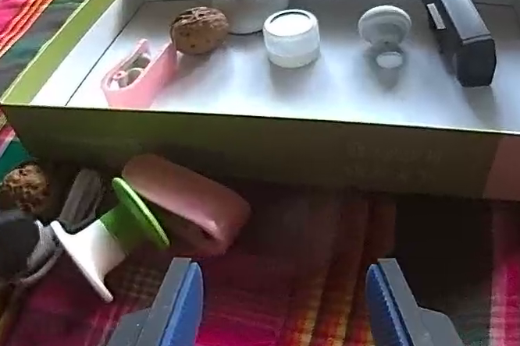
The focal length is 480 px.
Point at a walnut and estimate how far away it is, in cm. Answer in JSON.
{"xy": [197, 30], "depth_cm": 23.2}
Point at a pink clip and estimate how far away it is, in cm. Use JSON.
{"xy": [133, 83], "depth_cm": 21.2}
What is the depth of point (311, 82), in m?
0.224
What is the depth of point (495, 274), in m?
0.148
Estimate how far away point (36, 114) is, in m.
0.185
